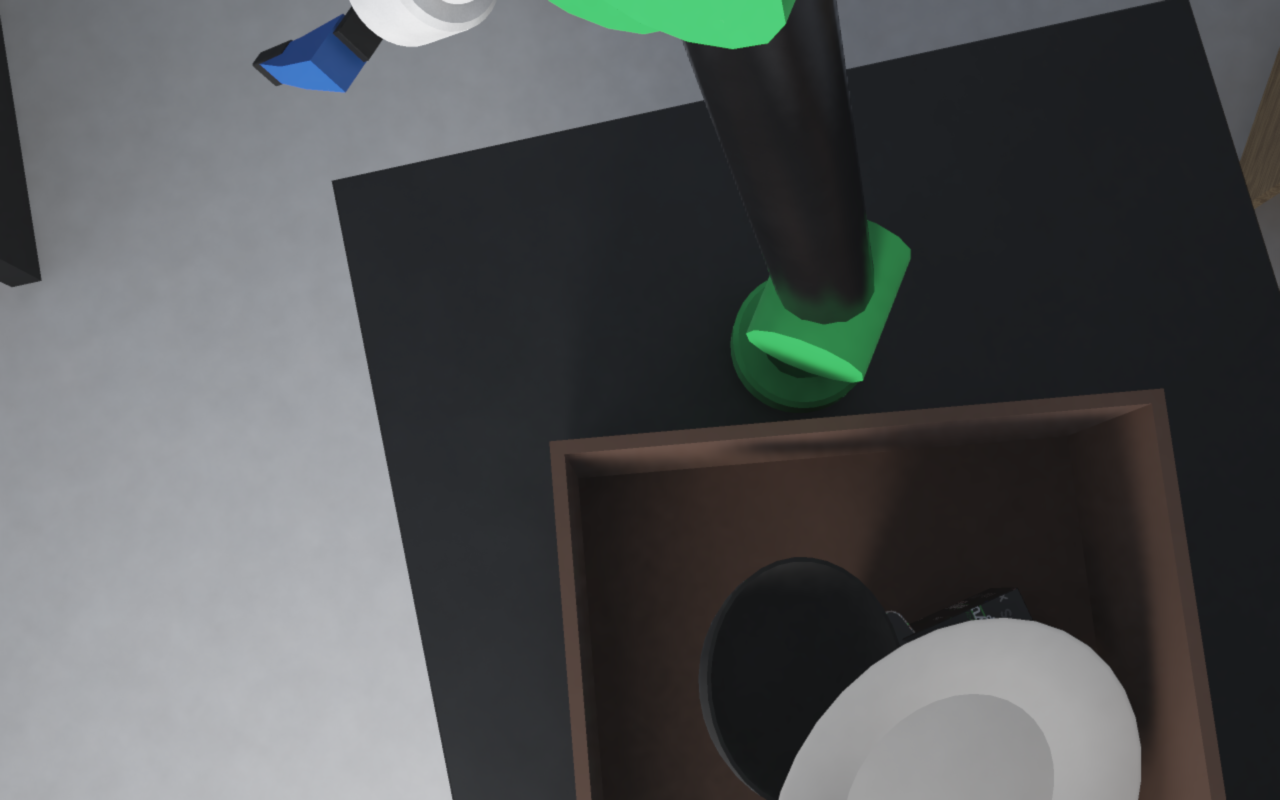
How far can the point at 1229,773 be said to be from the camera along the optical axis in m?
0.95

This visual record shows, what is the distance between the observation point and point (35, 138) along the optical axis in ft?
6.20

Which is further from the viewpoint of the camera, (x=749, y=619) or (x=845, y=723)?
(x=749, y=619)

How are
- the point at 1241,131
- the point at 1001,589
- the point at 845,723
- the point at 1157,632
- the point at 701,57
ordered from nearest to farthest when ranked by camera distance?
the point at 701,57 → the point at 845,723 → the point at 1157,632 → the point at 1001,589 → the point at 1241,131

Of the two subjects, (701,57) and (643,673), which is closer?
(701,57)

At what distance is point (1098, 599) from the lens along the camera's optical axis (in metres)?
0.95

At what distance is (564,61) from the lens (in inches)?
75.02

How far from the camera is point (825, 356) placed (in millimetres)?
803

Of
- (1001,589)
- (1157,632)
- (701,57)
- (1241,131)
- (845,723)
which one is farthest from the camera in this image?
(1241,131)

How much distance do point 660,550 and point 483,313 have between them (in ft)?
0.77

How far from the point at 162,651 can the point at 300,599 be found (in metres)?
0.20

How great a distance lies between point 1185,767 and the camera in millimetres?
819

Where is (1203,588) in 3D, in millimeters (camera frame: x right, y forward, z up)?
(431, 972, -144)

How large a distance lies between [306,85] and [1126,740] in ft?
2.13

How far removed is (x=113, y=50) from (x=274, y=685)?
97.7 cm

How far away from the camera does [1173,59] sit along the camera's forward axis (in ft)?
3.41

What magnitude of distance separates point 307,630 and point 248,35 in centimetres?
89.2

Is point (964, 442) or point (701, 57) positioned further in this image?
point (964, 442)

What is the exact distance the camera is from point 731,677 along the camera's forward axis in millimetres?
841

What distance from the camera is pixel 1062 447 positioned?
0.99 m

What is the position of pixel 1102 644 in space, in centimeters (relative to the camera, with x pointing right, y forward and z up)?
(34.6, 95.0, -18.3)

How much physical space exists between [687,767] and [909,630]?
19.9 centimetres

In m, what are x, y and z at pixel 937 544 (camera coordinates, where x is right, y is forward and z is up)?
(0.229, 0.975, -0.111)
